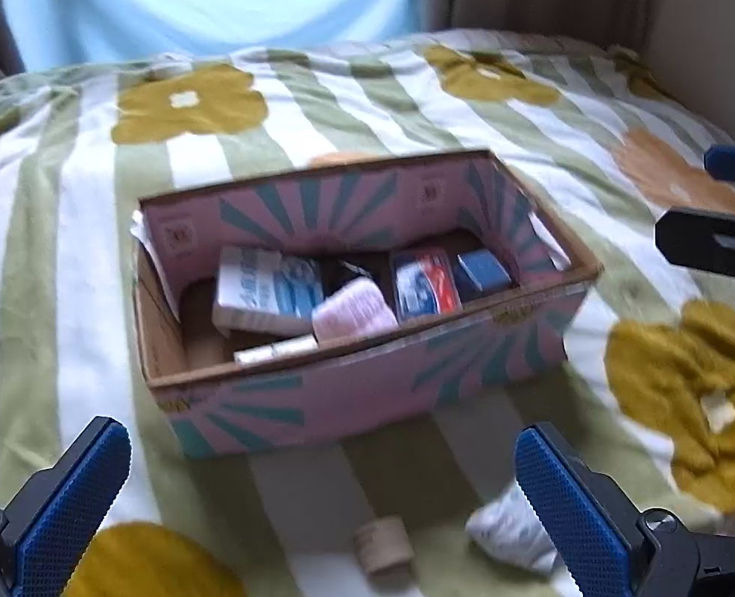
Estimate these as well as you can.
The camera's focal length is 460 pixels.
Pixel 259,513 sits 28 centimeters from the camera.
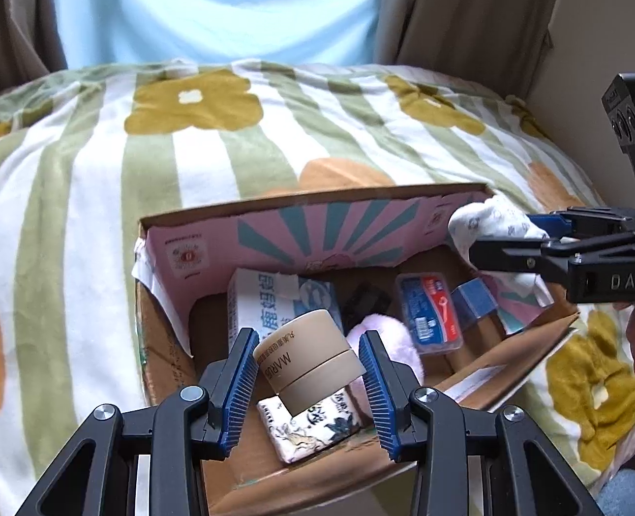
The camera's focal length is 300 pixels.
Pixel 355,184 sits 38 centimeters from the camera.
